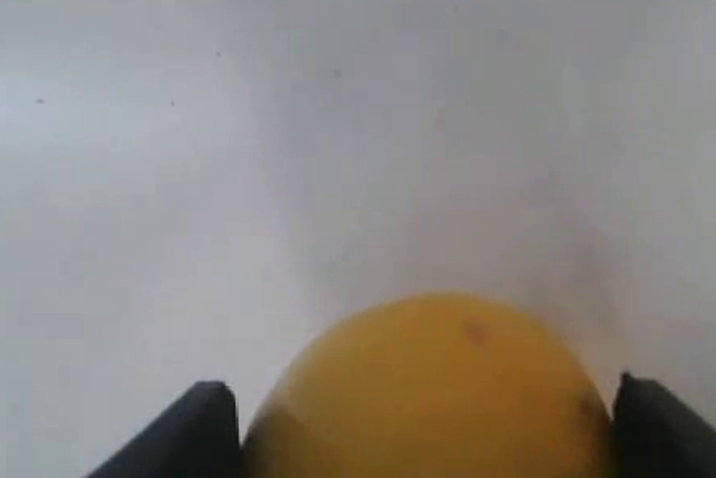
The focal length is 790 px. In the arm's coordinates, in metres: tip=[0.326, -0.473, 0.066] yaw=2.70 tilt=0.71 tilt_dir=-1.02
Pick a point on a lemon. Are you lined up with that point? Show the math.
Lemon: at (428, 472)
Where the gripper would land, going straight down: (427, 437)
Gap right in the image: about 0.011 m
Gap up in the image: about 0.001 m
Image right, in the arm's axes = (cos(yaw), sin(yaw)) = (cos(2.70), sin(2.70)) = (-0.904, 0.427)
Image up, in the arm's axes = (-sin(yaw), cos(yaw)) = (-0.427, -0.904)
Move = gap right * image right + gap up * image up = 0.011 * (-0.904, 0.427) + 0.001 * (-0.427, -0.904) = (-0.010, 0.004) m
Goal = tip + move = (0.326, -0.473) + (-0.010, 0.004) = (0.316, -0.469) m
Length of the move = sqrt((-0.010)^2 + 0.004^2) = 0.011 m
Lined up (within 0.02 m)? 0.011 < 0.02, so yes
